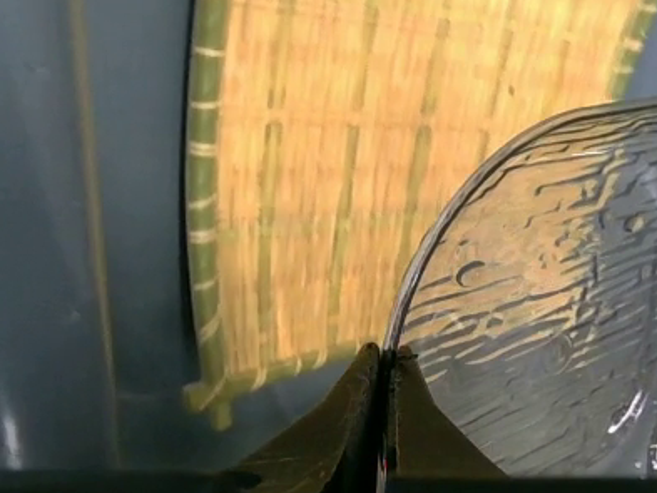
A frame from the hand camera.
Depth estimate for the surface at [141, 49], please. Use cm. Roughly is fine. Looking through the camera, the surface at [141, 49] is about 21 cm away.
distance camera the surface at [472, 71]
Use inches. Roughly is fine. The distance between the lens and the surface at [472, 71] is 10 in.
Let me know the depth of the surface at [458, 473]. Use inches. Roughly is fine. Looking through the camera, the surface at [458, 473] is about 3 in away.
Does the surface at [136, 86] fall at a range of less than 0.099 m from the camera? No.
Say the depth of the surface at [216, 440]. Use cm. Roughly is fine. The distance between the lens and the surface at [216, 440] is 26 cm.
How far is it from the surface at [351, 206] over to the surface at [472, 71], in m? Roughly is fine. Going straight from the surface at [351, 206] to the surface at [472, 71] covers 0.07 m.
